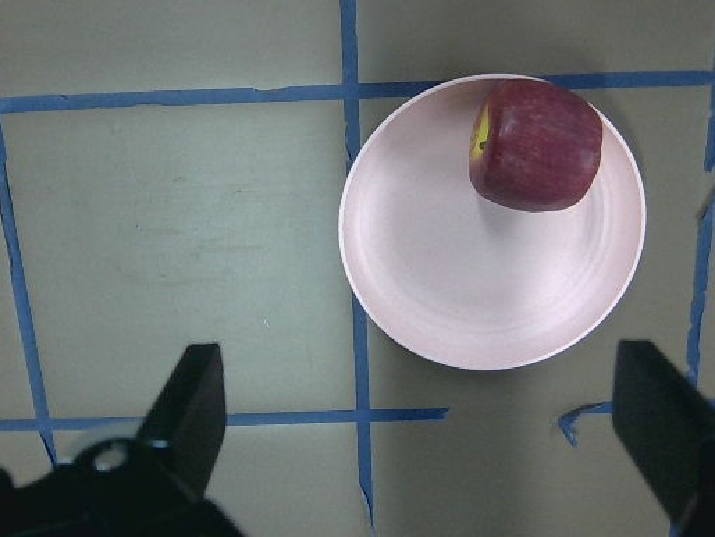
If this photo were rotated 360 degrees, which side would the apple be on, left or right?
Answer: right
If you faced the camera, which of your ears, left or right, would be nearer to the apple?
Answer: left
